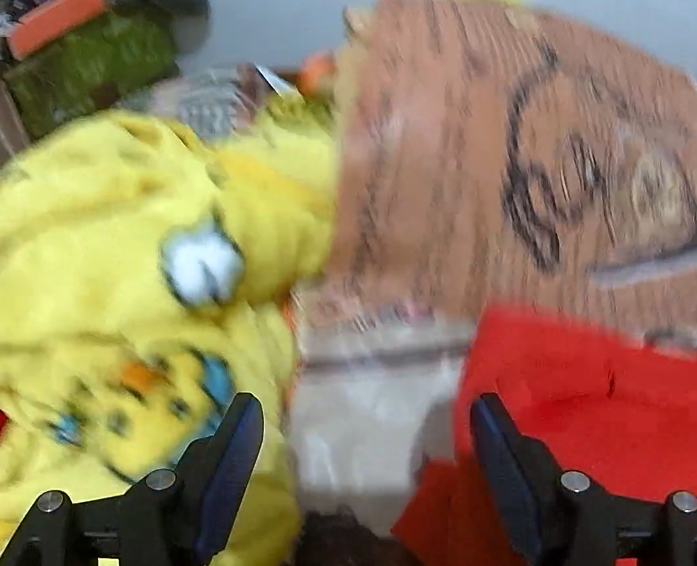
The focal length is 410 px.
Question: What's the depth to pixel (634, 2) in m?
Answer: 0.692 m.

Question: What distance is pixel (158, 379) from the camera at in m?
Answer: 0.153 m.

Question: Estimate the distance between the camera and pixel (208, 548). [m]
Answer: 0.064 m.

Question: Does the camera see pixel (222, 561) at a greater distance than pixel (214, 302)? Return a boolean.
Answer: False

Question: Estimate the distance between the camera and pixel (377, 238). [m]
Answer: 0.255 m.

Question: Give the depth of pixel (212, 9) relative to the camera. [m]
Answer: 1.042 m.

